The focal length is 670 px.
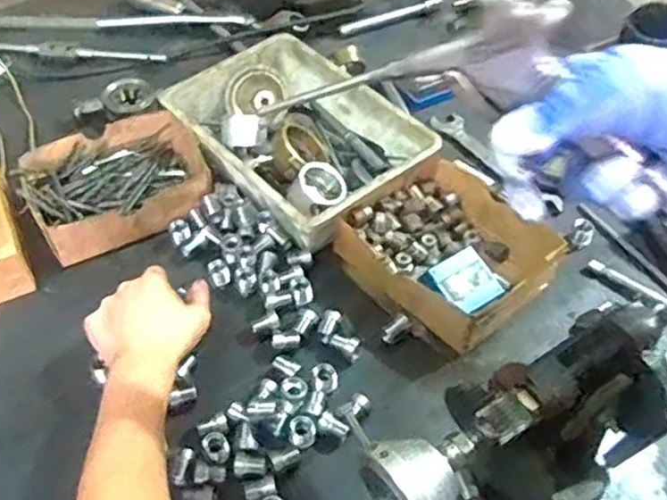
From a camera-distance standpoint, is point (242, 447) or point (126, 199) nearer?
point (242, 447)

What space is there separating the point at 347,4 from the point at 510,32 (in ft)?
2.164

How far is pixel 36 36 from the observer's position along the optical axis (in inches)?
34.27

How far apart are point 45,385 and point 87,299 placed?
91 millimetres

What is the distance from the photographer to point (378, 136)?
709mm

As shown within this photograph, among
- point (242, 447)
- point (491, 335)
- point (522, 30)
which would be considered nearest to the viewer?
point (522, 30)

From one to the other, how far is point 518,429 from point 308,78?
495mm

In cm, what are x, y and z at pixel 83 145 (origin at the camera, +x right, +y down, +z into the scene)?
(-26.3, -10.8, 67.7)

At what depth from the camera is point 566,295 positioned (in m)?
0.621

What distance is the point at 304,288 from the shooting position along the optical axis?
59.9 centimetres

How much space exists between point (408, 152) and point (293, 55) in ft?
0.601

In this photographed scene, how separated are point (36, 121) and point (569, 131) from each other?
0.649 m

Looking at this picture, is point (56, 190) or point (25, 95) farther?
point (25, 95)

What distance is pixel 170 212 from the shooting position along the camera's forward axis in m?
0.643

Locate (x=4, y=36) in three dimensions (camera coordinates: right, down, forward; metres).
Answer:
(-0.443, -0.287, 0.864)

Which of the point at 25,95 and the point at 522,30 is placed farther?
the point at 25,95

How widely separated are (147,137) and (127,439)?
1.316 ft

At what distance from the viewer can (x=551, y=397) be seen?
0.363m

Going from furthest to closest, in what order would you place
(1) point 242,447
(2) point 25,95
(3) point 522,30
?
(2) point 25,95 → (1) point 242,447 → (3) point 522,30

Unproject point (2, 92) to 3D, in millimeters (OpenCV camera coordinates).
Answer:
(-412, -195, 795)

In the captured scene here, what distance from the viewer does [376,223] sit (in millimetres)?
631

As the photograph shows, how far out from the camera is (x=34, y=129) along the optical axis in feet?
2.493

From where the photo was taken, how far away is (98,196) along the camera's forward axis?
0.648 meters
